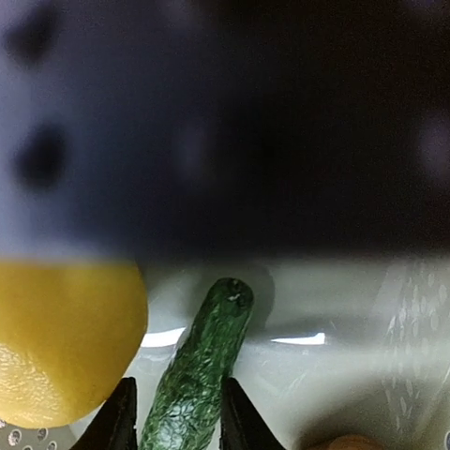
Question: With the gripper at the image centre, which of its sides is less likely to bump the lemon seen at (26, 337), left or right?
Answer: right

Question: Viewing this photo upside down, on which side of the cucumber seen at (196, 367) does the lemon seen at (26, 337) appear: left or right?
Answer: right

